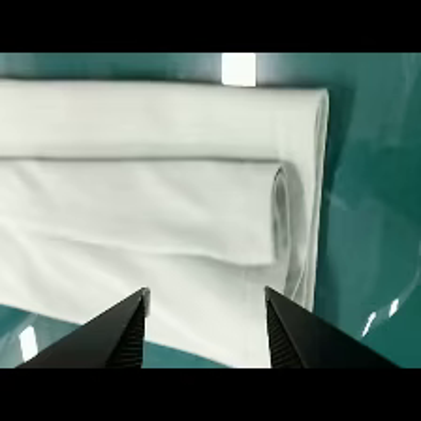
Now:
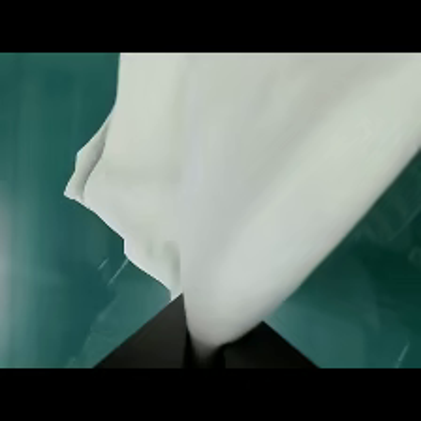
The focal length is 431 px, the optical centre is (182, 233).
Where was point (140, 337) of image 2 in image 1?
on the gripper
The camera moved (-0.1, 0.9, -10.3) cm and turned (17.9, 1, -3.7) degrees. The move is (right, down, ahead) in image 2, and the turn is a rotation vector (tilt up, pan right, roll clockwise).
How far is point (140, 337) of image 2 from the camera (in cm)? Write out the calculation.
In image 1: it moves with the camera, so can't triangulate
Depth: about 12.1 cm
